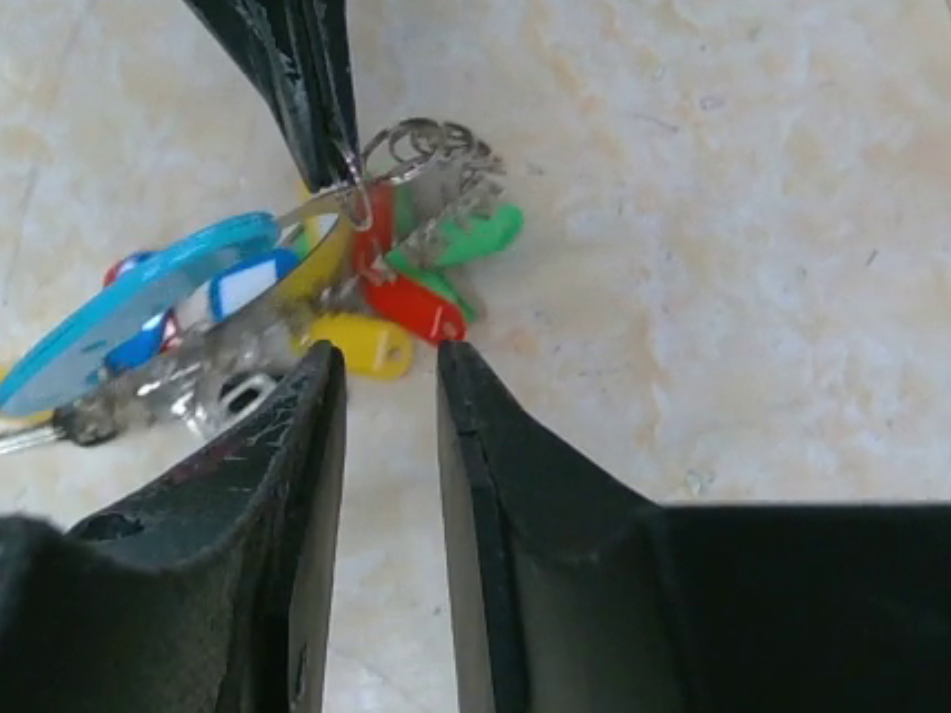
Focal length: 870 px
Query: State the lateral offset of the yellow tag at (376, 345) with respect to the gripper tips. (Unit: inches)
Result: Left: 0.4 in.
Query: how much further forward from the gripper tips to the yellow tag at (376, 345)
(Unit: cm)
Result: Approx. 9.9 cm.
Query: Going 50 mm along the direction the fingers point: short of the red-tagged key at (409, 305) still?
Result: Yes.
